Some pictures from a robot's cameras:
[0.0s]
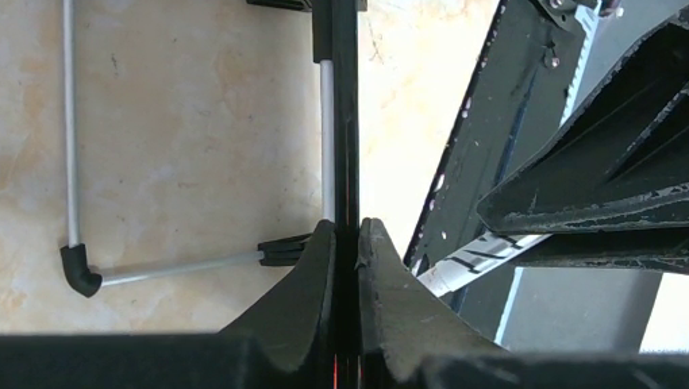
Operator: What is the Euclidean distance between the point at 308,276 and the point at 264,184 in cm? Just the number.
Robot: 23.5
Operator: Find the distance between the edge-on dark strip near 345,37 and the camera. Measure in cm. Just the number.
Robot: 12.8
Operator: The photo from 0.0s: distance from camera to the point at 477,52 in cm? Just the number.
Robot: 44.9
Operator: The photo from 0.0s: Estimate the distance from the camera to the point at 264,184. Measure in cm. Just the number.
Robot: 33.4
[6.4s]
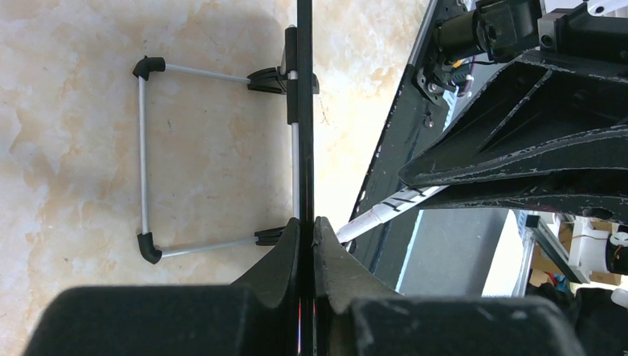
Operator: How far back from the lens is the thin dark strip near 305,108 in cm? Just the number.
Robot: 12.8
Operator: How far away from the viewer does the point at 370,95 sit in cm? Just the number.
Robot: 44.1
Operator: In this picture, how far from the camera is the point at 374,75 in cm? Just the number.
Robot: 44.5
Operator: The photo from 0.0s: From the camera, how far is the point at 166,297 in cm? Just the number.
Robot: 30.3
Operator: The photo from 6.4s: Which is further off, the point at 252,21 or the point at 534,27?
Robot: point at 534,27
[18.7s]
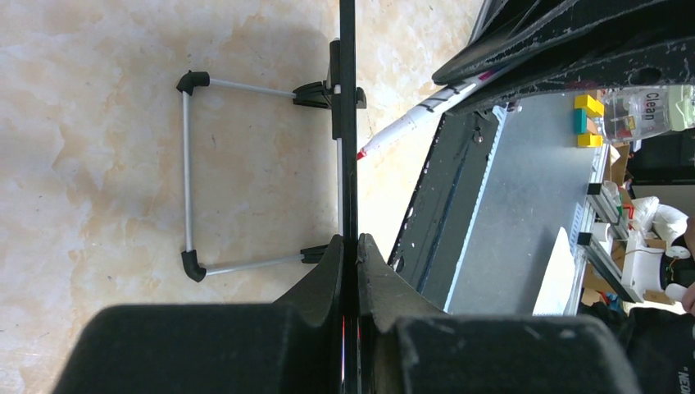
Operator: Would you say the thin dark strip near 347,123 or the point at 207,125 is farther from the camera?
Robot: point at 207,125
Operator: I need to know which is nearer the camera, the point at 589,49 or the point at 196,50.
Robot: point at 589,49
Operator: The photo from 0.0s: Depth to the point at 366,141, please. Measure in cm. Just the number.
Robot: 38.3
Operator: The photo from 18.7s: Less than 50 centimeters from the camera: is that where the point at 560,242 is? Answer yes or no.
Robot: no
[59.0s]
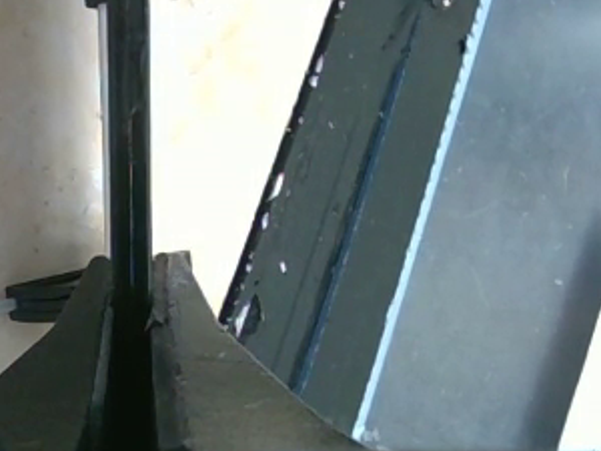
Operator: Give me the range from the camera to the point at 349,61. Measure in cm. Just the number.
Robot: 45.9
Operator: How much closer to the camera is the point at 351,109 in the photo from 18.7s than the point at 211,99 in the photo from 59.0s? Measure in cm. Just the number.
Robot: 25.3
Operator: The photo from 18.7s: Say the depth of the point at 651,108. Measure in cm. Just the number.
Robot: 75.9
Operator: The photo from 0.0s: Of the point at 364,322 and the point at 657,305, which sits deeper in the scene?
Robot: point at 657,305
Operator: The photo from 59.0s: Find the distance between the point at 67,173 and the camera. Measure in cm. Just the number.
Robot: 32.4
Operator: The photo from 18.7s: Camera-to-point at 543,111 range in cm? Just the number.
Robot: 65.9
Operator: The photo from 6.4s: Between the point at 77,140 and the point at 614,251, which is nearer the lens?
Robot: point at 77,140
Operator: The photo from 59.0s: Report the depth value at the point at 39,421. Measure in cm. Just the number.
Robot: 7.7
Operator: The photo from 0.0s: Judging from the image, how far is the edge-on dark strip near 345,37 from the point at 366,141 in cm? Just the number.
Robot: 25.5
